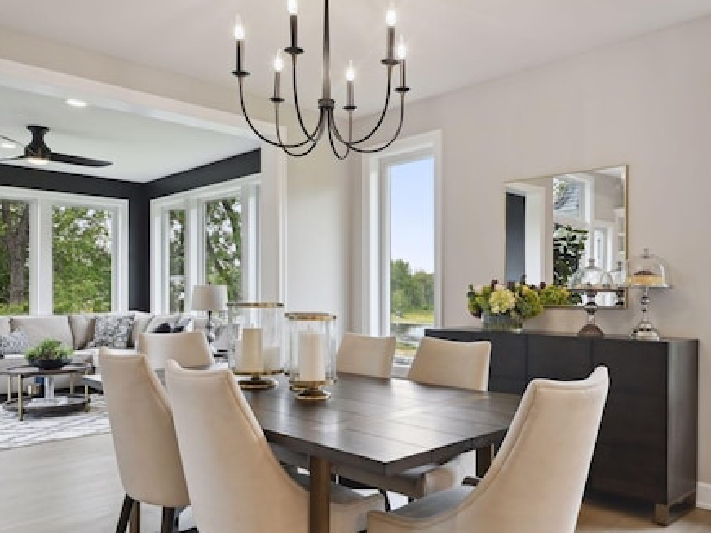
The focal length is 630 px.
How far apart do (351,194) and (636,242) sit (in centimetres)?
252

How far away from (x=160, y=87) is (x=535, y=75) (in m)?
2.47

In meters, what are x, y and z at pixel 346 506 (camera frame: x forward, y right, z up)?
(1.98, -0.03, -0.76)

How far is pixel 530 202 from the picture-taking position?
13.5 ft

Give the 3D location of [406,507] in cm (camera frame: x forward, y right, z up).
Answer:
(200, 17, -78)

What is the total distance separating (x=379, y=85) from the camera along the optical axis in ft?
15.0

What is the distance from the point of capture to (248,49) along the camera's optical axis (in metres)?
3.91

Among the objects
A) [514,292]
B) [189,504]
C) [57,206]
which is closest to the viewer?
[189,504]

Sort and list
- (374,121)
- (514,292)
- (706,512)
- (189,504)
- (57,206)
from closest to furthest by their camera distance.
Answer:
1. (189,504)
2. (706,512)
3. (514,292)
4. (374,121)
5. (57,206)

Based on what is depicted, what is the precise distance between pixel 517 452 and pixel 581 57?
10.0 ft

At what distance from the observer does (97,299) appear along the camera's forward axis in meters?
8.65

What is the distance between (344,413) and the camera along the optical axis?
216 centimetres

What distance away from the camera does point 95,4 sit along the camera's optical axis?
11.0ft

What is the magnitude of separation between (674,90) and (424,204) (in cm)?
203

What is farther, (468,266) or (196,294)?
(196,294)

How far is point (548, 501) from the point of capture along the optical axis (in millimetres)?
1638

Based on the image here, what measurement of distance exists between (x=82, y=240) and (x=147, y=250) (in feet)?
2.70

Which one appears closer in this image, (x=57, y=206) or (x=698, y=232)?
(x=698, y=232)

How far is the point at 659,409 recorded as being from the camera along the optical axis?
3028mm

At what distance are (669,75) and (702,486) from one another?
225 cm

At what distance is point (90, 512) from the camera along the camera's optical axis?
328 cm

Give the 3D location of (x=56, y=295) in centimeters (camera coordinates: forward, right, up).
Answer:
(828, -384, -38)
